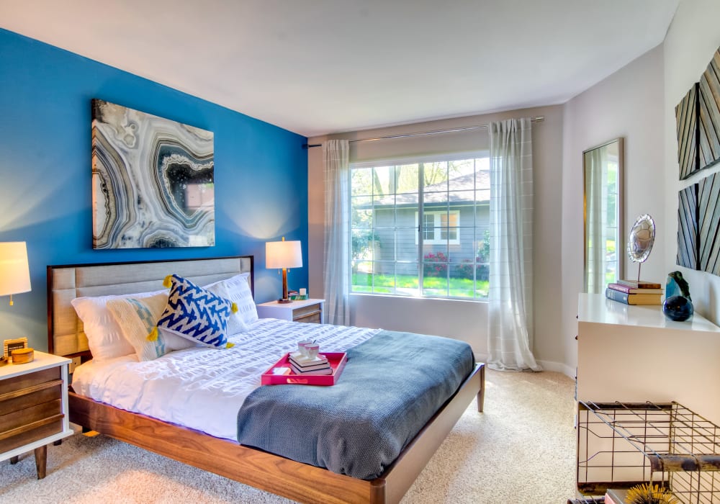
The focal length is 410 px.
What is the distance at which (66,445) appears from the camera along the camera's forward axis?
2617 millimetres

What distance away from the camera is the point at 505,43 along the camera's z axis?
2.73 meters

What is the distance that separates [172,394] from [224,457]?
461mm

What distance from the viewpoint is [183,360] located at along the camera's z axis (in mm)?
2568

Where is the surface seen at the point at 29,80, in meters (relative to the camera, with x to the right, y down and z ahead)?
(-2.12, -1.10, 2.60)

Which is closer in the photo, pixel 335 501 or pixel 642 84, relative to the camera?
pixel 335 501

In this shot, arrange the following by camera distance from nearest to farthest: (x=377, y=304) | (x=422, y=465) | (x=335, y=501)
(x=335, y=501) < (x=422, y=465) < (x=377, y=304)

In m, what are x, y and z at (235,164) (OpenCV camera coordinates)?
(-1.28, -0.90, 4.18)

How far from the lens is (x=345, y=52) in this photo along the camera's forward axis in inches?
112

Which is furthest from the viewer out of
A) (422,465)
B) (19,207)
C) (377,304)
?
(377,304)

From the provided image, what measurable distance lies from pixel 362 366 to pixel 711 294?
5.74 ft

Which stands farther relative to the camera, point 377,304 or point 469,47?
point 377,304

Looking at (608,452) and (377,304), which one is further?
(377,304)

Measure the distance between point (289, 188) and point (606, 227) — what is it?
3357 millimetres

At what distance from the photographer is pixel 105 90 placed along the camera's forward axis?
9.87 feet

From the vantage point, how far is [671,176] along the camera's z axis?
249 centimetres

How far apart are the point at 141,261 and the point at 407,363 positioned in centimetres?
224

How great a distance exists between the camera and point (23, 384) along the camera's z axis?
219cm

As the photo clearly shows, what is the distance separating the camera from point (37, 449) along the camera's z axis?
2242 mm

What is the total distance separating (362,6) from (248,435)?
7.60 feet

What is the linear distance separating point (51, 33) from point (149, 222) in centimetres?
136

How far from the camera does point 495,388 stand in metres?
3.62

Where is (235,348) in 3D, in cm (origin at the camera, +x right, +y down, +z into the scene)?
(-88, 68, 288)
